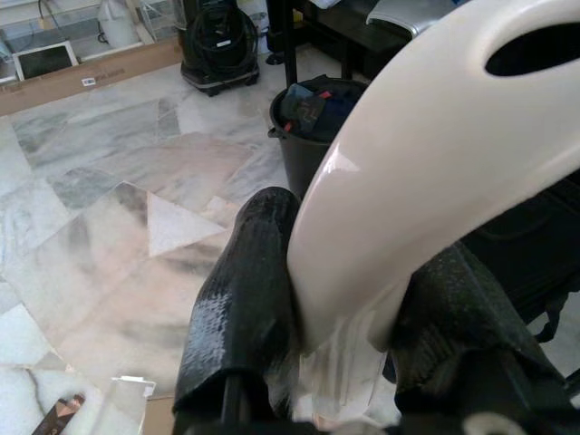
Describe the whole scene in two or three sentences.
The view looks down at a floor of pale, irregular marble-like tiles in an indoor room that seems to be used for storage or work. A shiny off-white curved piece is held between two black fingers in the foreground. Behind it are a filled black bin, a dark machine with a coiled hose or cable, and a long strip of cardboard.
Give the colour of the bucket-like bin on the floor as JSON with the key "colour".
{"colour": "black"}
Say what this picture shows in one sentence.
A gripper with two dark fingers holds a glossy off-white object with an oval hole above a stone-tiled floor.
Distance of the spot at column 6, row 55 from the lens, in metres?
1.629
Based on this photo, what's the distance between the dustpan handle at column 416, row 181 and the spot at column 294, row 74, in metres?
1.268
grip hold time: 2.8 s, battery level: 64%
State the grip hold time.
The grip hold time is 2.8 s.
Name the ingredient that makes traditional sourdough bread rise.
A sourdough starter
